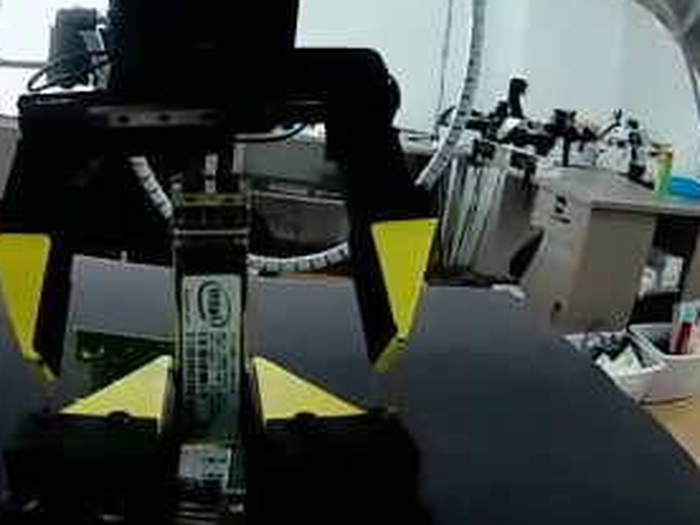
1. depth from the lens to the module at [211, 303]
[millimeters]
about 108 mm
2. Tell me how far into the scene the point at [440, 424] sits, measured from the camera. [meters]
about 0.421 m
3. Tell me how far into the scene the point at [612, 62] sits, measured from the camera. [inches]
about 116.7 in
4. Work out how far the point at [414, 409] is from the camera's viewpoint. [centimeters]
about 43.9 cm
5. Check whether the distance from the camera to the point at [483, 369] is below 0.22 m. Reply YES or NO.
NO
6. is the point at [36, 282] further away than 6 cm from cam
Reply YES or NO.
YES
